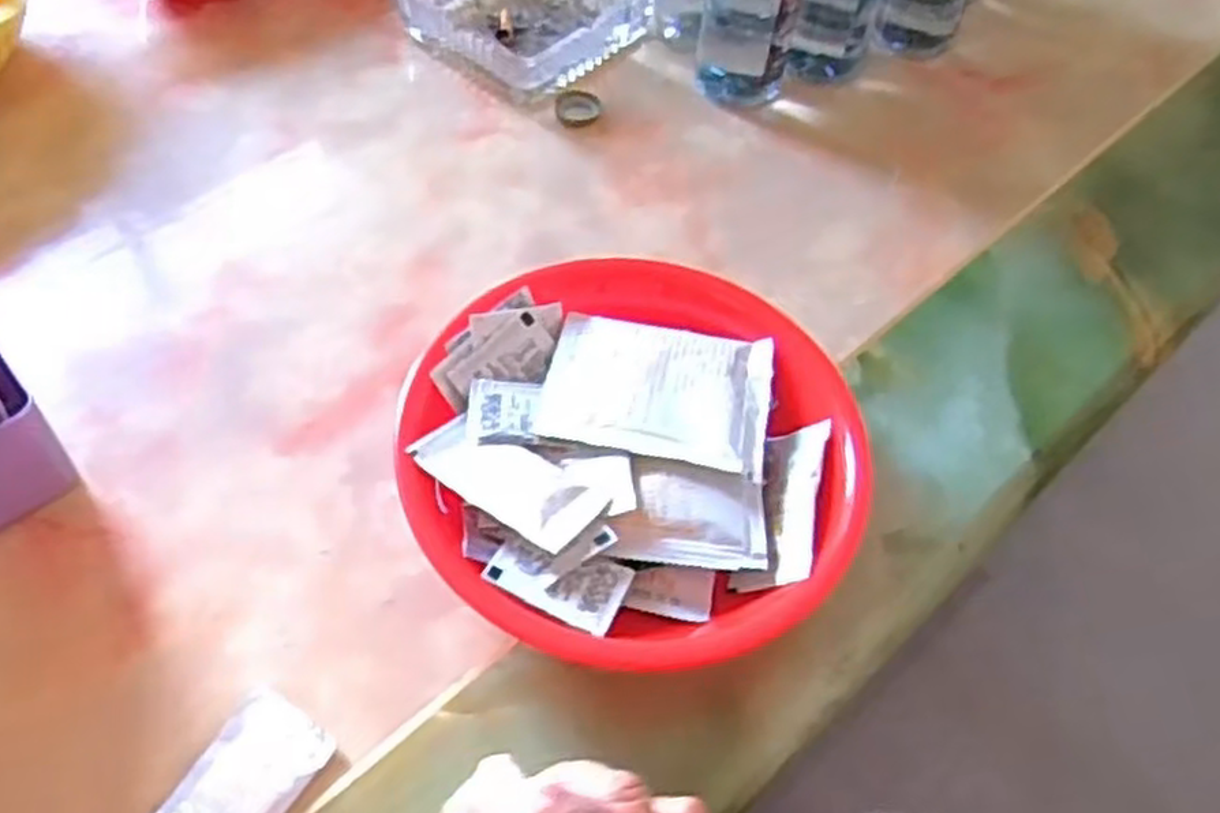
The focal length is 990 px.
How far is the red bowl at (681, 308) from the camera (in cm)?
42.9
